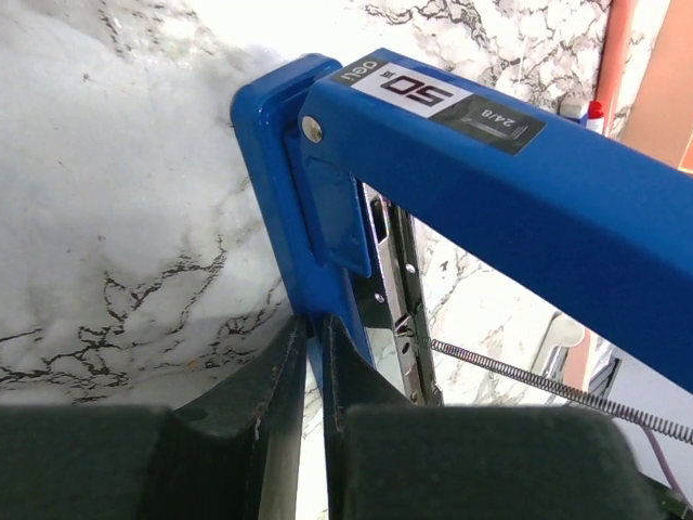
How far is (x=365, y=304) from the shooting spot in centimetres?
13.6

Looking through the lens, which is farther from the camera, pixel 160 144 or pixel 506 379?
pixel 506 379

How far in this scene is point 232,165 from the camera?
0.11 meters

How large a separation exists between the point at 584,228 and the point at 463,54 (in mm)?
121

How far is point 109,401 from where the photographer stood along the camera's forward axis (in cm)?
11.1

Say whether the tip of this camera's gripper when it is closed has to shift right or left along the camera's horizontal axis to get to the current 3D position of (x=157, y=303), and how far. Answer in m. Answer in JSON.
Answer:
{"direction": "left", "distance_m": 0.035}

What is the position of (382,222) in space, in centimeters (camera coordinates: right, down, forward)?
(0.9, -0.9, 11.8)

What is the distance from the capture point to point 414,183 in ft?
0.28

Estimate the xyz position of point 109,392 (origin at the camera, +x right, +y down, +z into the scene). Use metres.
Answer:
(-0.057, 0.032, 0.110)

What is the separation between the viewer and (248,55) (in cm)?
10.7

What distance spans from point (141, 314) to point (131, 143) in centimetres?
4.0

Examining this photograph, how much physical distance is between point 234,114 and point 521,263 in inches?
2.78

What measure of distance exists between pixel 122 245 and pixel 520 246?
8.0 cm

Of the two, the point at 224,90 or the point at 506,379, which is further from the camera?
the point at 506,379

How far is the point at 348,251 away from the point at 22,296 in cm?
7.2

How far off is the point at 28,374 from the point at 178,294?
0.04 metres

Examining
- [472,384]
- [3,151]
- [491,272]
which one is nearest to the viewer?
[3,151]

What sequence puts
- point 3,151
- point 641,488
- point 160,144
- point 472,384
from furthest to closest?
point 472,384 → point 160,144 → point 3,151 → point 641,488

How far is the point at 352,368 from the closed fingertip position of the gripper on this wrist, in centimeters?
5.3

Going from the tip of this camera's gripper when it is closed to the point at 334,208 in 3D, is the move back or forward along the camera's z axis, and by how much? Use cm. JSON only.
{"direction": "back", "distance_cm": 3.6}

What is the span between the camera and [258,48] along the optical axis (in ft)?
0.36

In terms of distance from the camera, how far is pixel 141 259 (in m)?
0.10

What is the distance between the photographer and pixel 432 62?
15.8 centimetres

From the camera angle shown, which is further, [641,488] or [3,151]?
[3,151]

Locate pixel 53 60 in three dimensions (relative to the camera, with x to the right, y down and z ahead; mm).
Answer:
(-51, -35, 80)

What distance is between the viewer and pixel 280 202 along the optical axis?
117mm

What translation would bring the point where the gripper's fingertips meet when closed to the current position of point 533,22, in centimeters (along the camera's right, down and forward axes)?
(8.9, -12.0, 5.0)
